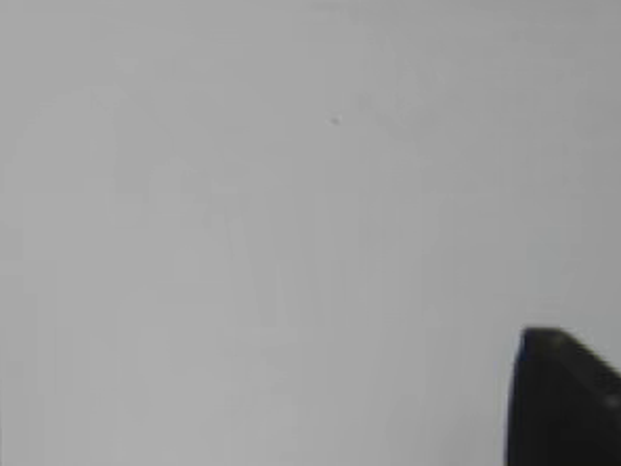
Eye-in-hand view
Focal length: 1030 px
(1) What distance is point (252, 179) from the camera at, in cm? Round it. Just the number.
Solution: 41
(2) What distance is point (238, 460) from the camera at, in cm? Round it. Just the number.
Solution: 34
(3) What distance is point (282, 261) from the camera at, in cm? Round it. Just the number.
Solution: 39
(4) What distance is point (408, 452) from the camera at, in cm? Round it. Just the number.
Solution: 35
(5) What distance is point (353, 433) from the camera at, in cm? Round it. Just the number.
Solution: 35
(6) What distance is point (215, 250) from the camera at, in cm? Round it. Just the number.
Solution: 39
